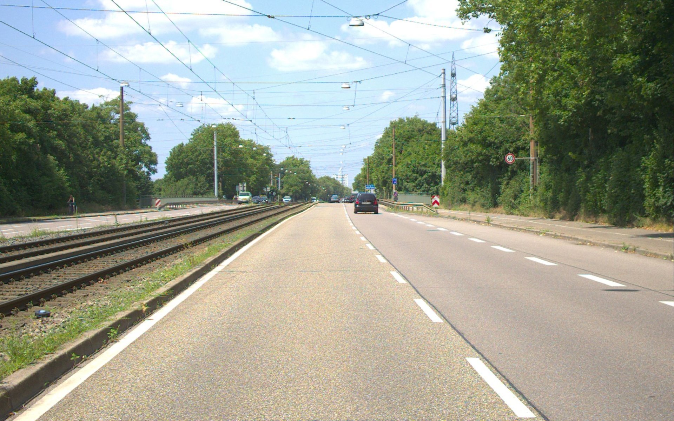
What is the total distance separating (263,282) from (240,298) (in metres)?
2.66

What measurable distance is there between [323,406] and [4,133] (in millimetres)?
69559

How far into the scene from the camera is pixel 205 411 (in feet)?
27.5

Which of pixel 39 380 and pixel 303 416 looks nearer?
pixel 303 416

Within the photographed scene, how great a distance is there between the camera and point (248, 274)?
2187 centimetres

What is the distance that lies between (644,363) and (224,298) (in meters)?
7.52

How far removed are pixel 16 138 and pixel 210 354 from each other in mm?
68041

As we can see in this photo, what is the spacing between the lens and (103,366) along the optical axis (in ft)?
34.3

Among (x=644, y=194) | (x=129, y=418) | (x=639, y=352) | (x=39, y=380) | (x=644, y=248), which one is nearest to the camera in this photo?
(x=129, y=418)

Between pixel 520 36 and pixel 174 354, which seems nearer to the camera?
pixel 174 354

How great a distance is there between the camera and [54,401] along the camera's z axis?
8.72 meters

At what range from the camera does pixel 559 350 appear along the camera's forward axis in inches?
458

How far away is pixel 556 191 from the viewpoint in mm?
63729

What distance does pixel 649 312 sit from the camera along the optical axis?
15.6m

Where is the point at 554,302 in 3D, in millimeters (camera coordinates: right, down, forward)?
(3049, 1324, 16711)

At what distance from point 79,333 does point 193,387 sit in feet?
7.73

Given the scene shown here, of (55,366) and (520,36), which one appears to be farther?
(520,36)

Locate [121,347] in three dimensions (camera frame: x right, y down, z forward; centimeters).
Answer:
(-207, 136, 1168)

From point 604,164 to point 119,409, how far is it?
47.9 metres

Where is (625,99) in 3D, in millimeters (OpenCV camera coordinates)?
(10966, -4003, 45378)

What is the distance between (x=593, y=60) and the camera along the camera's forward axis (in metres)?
43.7

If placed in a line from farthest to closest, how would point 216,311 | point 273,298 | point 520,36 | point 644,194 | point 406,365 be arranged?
point 520,36, point 644,194, point 273,298, point 216,311, point 406,365

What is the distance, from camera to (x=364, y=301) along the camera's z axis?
16.5 m
